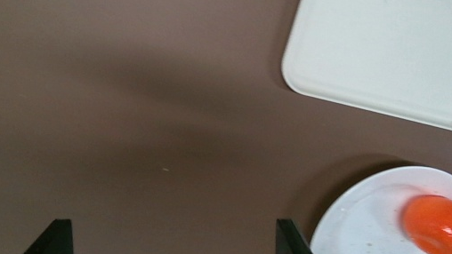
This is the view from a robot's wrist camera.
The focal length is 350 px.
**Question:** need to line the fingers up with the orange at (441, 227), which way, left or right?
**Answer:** right

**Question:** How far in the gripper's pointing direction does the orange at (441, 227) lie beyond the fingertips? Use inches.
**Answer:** 9.1 inches

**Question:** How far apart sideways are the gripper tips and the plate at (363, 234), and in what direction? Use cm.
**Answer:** right: 22.7 centimetres

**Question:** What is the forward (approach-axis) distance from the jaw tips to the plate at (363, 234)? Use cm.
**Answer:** 27.1 centimetres

